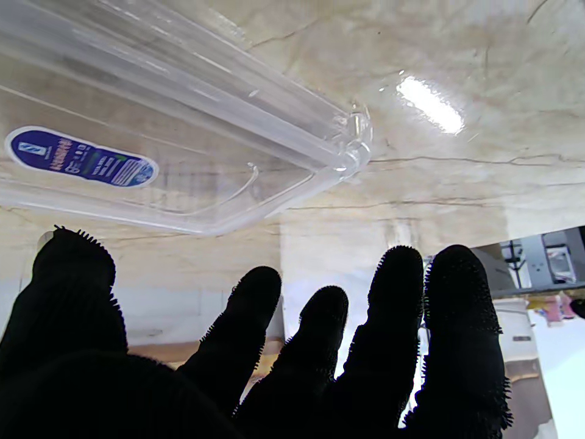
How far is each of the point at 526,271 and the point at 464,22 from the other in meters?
2.121

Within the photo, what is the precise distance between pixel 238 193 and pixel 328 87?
0.321 feet

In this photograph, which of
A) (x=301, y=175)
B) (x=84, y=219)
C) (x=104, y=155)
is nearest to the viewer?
(x=104, y=155)

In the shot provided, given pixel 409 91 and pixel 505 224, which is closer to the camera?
pixel 409 91

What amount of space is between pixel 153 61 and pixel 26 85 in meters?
0.046

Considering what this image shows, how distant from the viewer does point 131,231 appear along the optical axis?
265 millimetres

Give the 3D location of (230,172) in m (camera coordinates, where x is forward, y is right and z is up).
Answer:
(0.174, -0.033, 0.025)

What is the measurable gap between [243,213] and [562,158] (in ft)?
0.611

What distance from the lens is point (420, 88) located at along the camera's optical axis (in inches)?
4.94

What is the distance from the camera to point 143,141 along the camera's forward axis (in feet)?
0.465

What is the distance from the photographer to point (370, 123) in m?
0.144

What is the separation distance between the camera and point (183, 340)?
24.07 inches

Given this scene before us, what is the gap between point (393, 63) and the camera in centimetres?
11.2

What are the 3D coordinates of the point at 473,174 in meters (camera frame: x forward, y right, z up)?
(0.202, 0.104, 0.026)

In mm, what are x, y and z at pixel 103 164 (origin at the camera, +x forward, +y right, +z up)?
(156, -92, 26)

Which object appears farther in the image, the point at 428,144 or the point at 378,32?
the point at 428,144

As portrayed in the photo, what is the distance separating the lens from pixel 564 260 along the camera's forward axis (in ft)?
5.696

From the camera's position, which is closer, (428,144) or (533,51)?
(533,51)

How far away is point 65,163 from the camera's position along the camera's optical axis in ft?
0.495

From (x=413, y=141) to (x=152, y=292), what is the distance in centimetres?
55.5

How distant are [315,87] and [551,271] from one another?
2.113m

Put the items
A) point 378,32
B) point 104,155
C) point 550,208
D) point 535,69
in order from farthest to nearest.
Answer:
point 550,208, point 104,155, point 535,69, point 378,32

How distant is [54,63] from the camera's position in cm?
9.8
